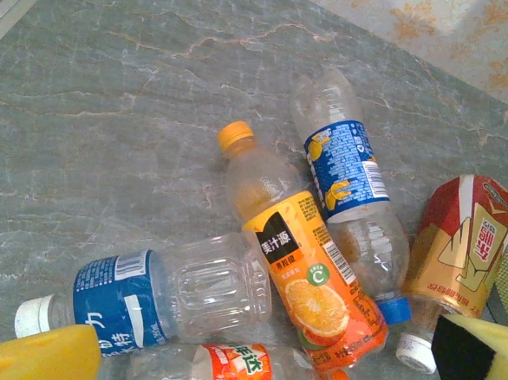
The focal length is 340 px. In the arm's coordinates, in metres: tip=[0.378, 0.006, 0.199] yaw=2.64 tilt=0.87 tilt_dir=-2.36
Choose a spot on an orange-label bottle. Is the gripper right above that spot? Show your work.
Orange-label bottle: pixel (242, 370)
Going straight down, the gripper lands at: (199, 336)
Error right in the picture ~ 0.028 m
Error up in the picture ~ -0.020 m
Picture right, in the arm's axes = (cos(yaw), sin(yaw)) = (cos(2.64), sin(2.64)) = (-0.877, 0.481)
Picture up, in the arm's axes = (-sin(yaw), cos(yaw)) = (-0.481, -0.877)
Move = error right * picture right + error up * picture up = 0.028 * (-0.877, 0.481) + (-0.020) * (-0.481, -0.877) = (-0.015, 0.031) m
Goal = tip + move = (0.378, 0.006) + (-0.015, 0.031) = (0.363, 0.037) m
Length of the move = sqrt((-0.015)**2 + 0.031**2) = 0.034 m
Lined up (within 0.02 m)? 0.034 >= 0.02, so no
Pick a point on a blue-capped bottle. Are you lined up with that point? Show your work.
Blue-capped bottle: pixel (365, 228)
Going straight down, the gripper lands at: (199, 336)
Error right in the picture ~ 0.128 m
Error up in the picture ~ 0.080 m
Picture right, in the arm's axes = (cos(yaw), sin(yaw)) = (cos(2.64), sin(2.64)) = (-0.877, 0.481)
Picture up, in the arm's axes = (-sin(yaw), cos(yaw)) = (-0.481, -0.877)
Move = error right * picture right + error up * picture up = 0.128 * (-0.877, 0.481) + 0.080 * (-0.481, -0.877) = (-0.151, -0.009) m
Goal = tip + move = (0.378, 0.006) + (-0.151, -0.009) = (0.227, -0.003) m
Length of the move = sqrt((-0.151)**2 + (-0.009)**2) = 0.151 m
Lined up (within 0.02 m)? 0.151 >= 0.02, so no
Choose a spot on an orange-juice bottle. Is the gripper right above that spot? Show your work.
Orange-juice bottle: pixel (338, 320)
Going straight down, the gripper lands at: (199, 336)
Error right in the picture ~ 0.094 m
Error up in the picture ~ 0.009 m
Picture right, in the arm's axes = (cos(yaw), sin(yaw)) = (cos(2.64), sin(2.64)) = (-0.877, 0.481)
Picture up, in the arm's axes = (-sin(yaw), cos(yaw)) = (-0.481, -0.877)
Move = error right * picture right + error up * picture up = 0.094 * (-0.877, 0.481) + 0.009 * (-0.481, -0.877) = (-0.087, 0.037) m
Goal = tip + move = (0.378, 0.006) + (-0.087, 0.037) = (0.291, 0.043) m
Length of the move = sqrt((-0.087)**2 + 0.037**2) = 0.095 m
Lined up (within 0.02 m)? 0.095 >= 0.02, so no
